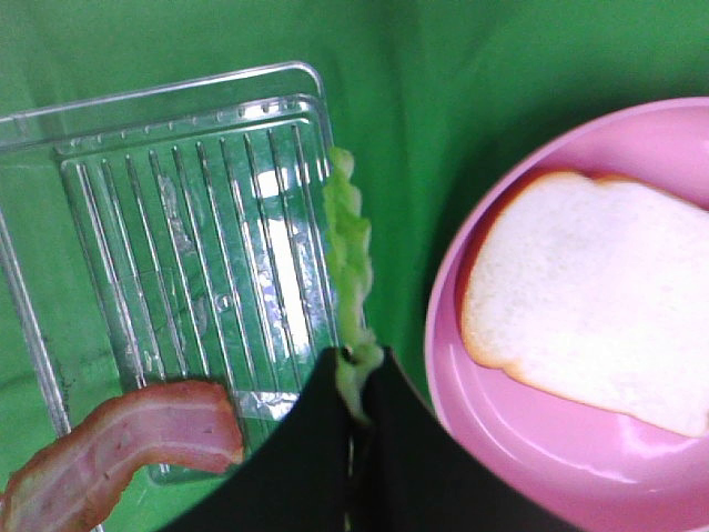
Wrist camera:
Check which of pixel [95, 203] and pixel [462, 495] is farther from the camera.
Pixel [95, 203].

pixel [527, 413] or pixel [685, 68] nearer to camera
Pixel [685, 68].

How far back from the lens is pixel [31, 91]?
0.239 m.

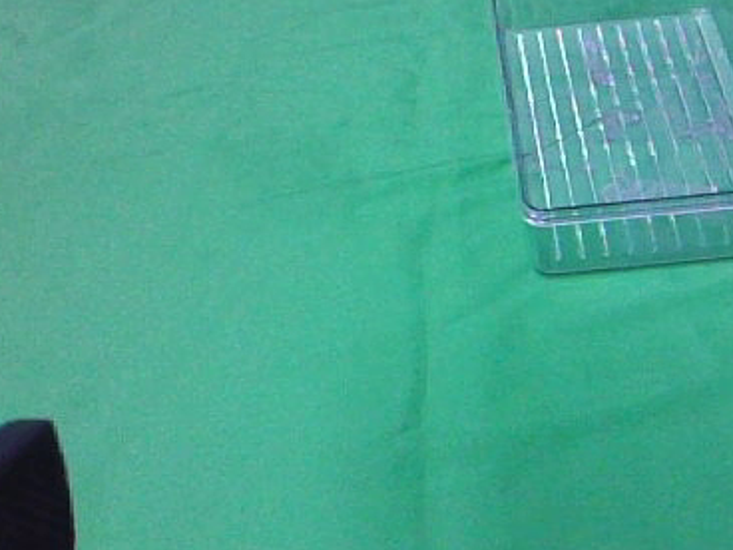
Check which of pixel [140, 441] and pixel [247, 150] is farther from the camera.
Pixel [247, 150].

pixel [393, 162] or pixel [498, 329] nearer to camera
Pixel [498, 329].

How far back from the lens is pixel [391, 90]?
0.521 m.

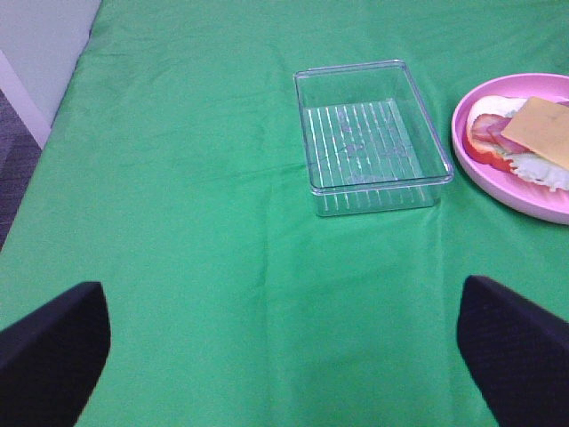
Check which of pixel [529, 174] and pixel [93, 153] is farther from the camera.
Pixel [93, 153].

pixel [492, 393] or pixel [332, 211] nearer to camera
Pixel [492, 393].

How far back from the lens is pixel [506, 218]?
0.426 m.

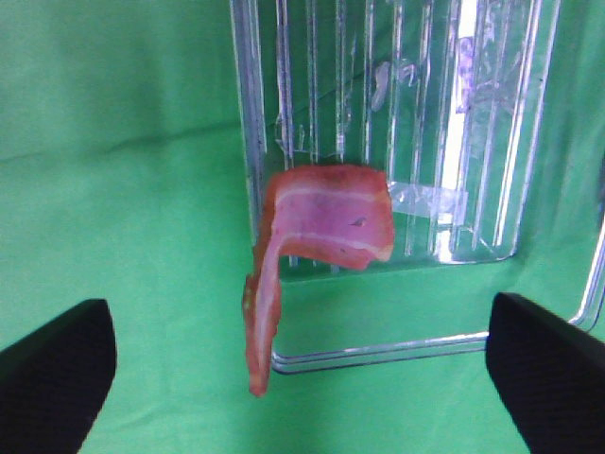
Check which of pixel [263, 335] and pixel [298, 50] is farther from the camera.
Pixel [298, 50].

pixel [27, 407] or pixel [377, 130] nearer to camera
Pixel [27, 407].

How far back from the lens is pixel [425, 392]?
0.269 m.

